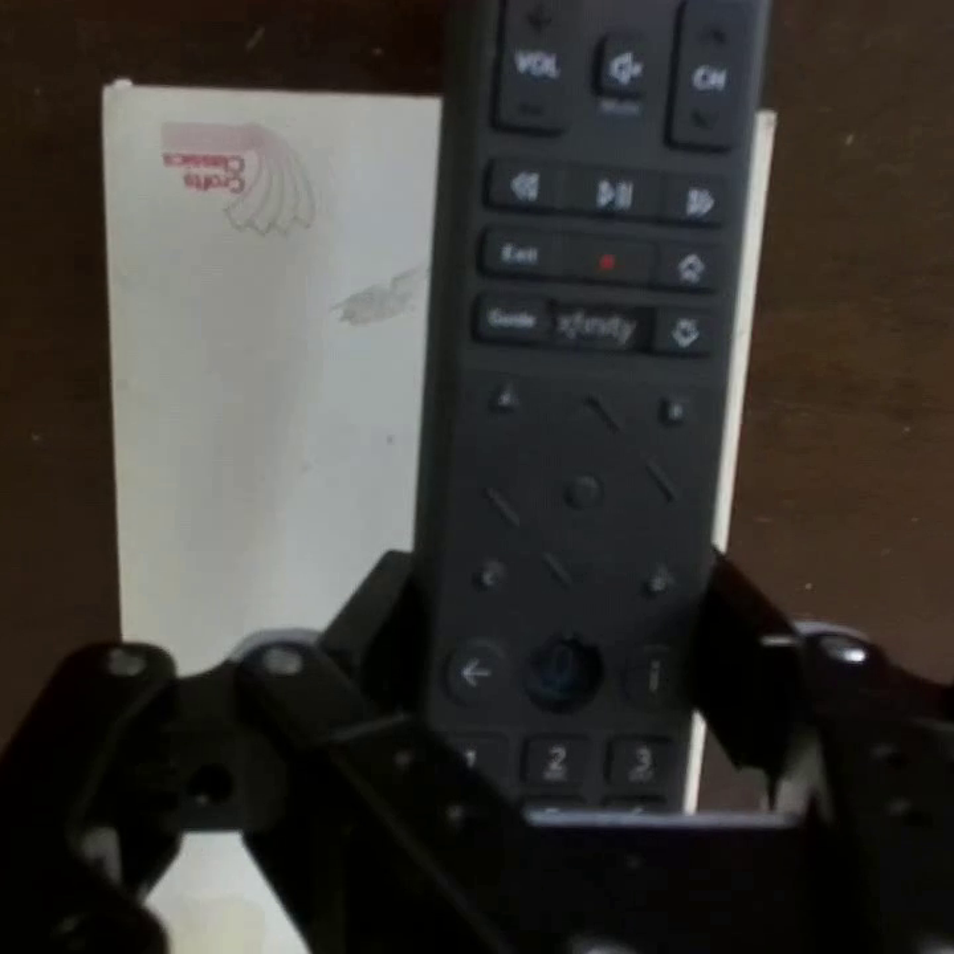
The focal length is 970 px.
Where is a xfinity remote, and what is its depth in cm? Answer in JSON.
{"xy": [599, 88], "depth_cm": 13.5}
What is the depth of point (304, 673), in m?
0.117
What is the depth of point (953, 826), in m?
0.086
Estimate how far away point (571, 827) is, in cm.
8.9
